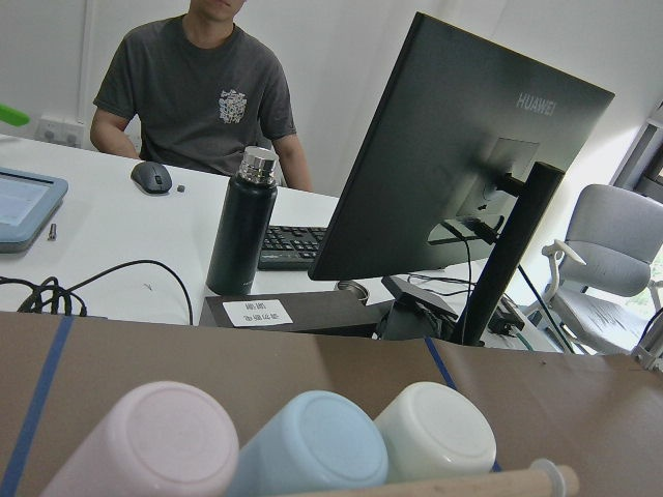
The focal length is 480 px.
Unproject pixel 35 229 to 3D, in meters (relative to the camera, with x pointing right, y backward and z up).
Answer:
(-0.427, -0.687, 0.025)

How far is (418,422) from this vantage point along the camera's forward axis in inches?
9.60

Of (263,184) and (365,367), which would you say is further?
(263,184)

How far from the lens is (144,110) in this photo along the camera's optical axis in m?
1.358

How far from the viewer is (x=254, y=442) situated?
21.7 centimetres

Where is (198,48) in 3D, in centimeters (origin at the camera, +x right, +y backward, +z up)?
(-37.1, -132.2, 54.9)

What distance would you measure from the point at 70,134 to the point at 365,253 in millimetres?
1981

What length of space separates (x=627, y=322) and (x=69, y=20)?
251.5 cm

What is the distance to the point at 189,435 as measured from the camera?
0.199 metres

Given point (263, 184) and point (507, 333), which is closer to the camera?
point (263, 184)

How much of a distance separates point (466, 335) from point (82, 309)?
51.9cm

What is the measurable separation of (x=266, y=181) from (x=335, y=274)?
0.172 metres

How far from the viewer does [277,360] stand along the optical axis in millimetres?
492

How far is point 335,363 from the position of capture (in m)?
0.516

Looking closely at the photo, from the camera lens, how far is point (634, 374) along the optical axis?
27.10 inches

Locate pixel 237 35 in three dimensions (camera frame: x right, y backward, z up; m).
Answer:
(-0.270, -1.363, 0.602)

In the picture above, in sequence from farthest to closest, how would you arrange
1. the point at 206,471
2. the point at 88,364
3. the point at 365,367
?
the point at 365,367, the point at 88,364, the point at 206,471

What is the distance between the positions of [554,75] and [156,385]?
62.8cm

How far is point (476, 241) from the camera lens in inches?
30.05

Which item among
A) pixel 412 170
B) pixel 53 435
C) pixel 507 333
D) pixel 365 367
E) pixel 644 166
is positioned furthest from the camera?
pixel 644 166

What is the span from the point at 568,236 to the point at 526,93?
1.609m

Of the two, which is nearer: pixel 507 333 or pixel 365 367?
pixel 365 367

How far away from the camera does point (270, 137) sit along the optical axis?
1.474 meters
